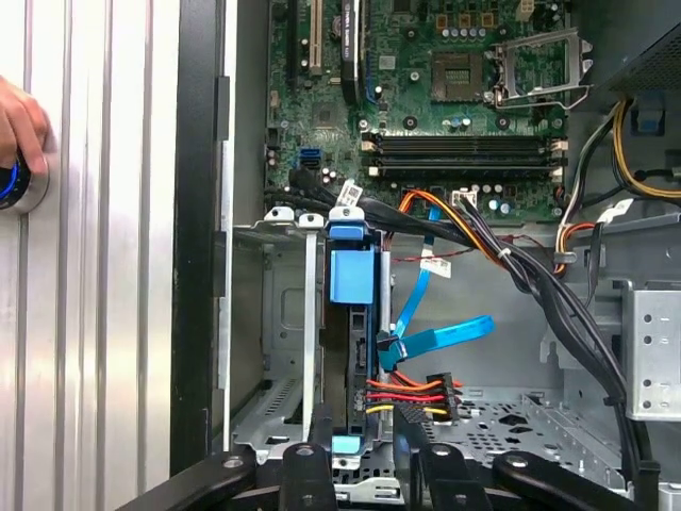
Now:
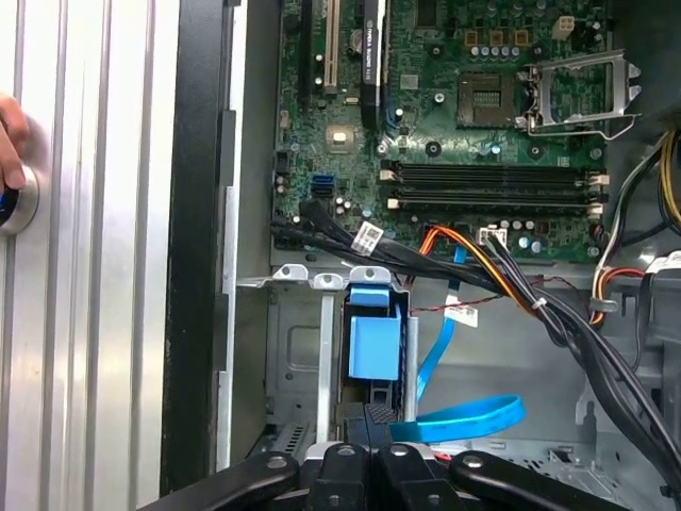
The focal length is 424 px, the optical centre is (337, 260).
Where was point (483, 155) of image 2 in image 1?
[455, 127]
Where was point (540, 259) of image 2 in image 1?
[509, 220]
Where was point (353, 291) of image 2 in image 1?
[332, 227]
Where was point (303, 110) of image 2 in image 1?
[291, 90]
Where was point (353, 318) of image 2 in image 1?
[333, 252]
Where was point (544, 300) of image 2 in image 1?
[508, 250]
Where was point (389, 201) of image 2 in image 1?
[370, 169]
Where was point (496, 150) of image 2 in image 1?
[467, 122]
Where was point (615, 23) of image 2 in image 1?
[572, 6]
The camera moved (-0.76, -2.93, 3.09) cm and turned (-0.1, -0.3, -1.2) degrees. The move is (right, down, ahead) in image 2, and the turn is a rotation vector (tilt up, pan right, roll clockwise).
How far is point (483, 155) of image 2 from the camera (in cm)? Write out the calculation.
Same point in image 1: (455, 127)
Lens distortion: small
With the camera's turn undone = (455, 127) rotated by (0.1, 0.3, 1.2) degrees = (460, 129)
Disparity in y = 129 - 155 = -26 px
Pixels from centre = 129 - 260 = -131 px
Depth = (focal length * move down - pixels from centre * move ahead) / disparity = (424 * (-2.93) - (-131) * 3.09) / (-26) = (-1242.32 - (-404.79)) / (-26) = -837.53 / (-26) = 32.2 cm
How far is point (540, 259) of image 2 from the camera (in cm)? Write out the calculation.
Same point in image 1: (509, 220)
Lens distortion: small
With the camera's turn undone = (509, 220) rotated by (0.1, 0.3, 1.2) degrees = (512, 223)
Disparity in y = 223 - 259 = -36 px
Pixels from centre = 223 - 260 = -37 px
Depth = (focal length * move down - pixels from centre * move ahead) / disparity = (424 * (-2.93) - (-37) * 3.09) / (-36) = (-1242.32 - (-114.33)) / (-36) = -1127.99 / (-36) = 31.3 cm
